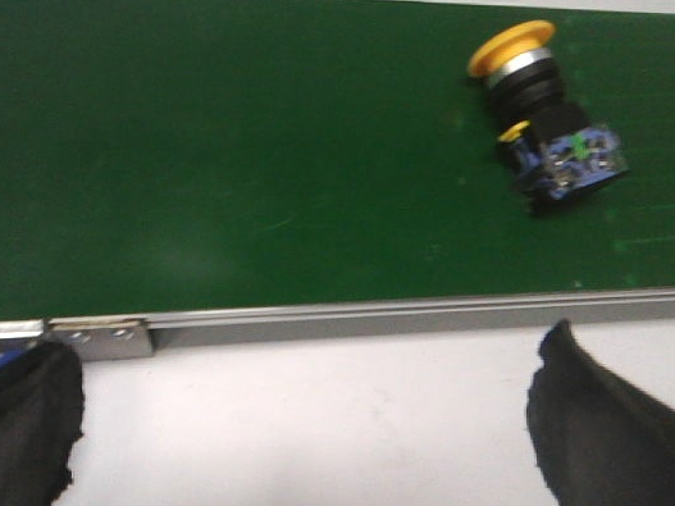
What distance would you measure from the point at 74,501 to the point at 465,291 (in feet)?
0.642

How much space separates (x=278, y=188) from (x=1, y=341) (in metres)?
0.121

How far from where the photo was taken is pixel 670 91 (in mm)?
323

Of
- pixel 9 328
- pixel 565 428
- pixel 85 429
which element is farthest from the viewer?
pixel 85 429

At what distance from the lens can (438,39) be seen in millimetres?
306

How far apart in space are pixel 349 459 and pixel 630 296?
0.151 meters

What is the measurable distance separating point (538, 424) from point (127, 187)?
0.193m

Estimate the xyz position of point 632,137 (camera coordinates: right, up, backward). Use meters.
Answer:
(0.142, 0.056, -0.310)

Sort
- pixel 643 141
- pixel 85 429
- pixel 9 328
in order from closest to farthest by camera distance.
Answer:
pixel 9 328 < pixel 85 429 < pixel 643 141

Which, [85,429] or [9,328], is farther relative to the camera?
[85,429]

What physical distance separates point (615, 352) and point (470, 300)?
5.07 inches

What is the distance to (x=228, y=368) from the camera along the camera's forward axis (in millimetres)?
310

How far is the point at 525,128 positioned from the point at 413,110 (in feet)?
0.166

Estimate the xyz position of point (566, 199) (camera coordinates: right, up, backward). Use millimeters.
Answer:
(101, 24, -283)

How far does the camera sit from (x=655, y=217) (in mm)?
299

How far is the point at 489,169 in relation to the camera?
0.952 ft

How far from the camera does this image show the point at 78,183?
0.818 feet

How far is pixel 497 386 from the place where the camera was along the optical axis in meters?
0.333

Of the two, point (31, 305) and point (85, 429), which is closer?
point (31, 305)

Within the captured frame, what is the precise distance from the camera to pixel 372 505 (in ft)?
0.993

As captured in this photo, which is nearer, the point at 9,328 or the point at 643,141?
the point at 9,328

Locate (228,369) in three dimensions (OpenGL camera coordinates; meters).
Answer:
(-0.054, -0.058, -0.310)

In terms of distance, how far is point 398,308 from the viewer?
0.266 metres
